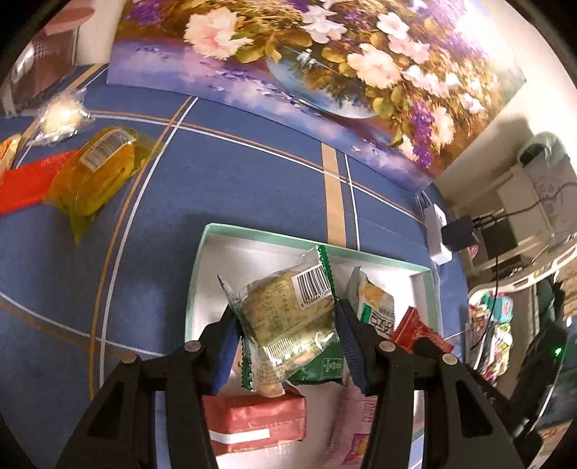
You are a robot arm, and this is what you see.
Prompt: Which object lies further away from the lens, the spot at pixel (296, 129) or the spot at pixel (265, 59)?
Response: The spot at pixel (296, 129).

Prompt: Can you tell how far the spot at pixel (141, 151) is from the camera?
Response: 0.146 meters.

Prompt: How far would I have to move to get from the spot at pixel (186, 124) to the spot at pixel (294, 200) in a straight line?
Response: 0.156 meters.

